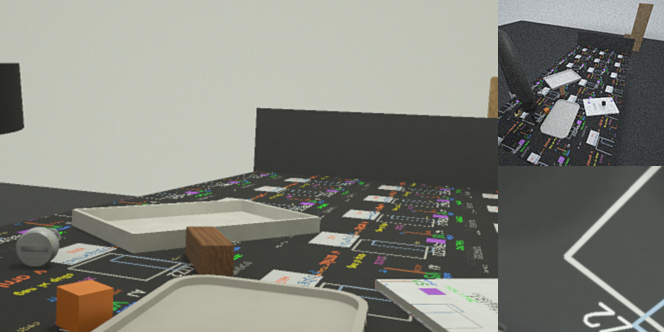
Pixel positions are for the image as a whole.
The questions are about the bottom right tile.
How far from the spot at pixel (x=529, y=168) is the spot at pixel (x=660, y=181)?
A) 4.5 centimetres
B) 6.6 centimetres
A
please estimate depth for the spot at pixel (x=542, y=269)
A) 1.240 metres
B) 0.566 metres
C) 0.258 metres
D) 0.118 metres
D
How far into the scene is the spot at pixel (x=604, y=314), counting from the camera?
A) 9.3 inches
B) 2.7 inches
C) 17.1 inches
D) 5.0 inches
D
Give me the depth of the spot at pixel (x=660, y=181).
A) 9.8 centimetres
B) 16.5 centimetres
A
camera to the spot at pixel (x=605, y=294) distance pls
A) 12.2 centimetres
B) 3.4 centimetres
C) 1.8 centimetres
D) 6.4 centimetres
A
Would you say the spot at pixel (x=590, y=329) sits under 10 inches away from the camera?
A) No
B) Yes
B
